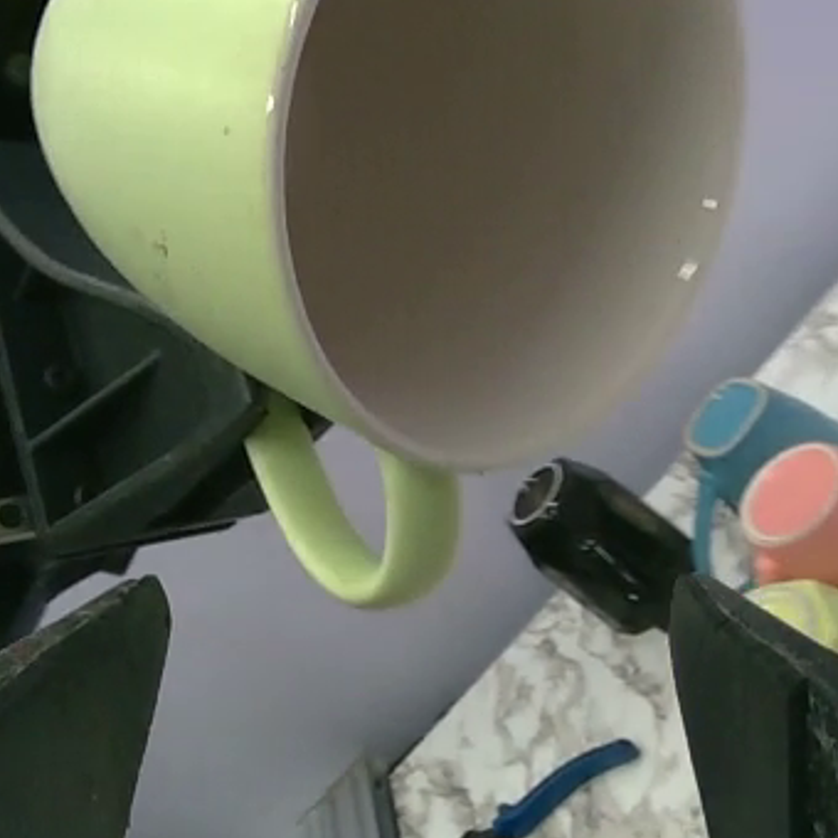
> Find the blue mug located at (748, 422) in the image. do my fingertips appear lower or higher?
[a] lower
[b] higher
[a]
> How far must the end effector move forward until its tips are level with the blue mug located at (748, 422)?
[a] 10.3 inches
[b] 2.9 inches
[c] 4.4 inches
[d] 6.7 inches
[a]
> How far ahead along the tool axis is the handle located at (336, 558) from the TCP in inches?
0.5 inches
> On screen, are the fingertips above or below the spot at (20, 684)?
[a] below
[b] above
[b]
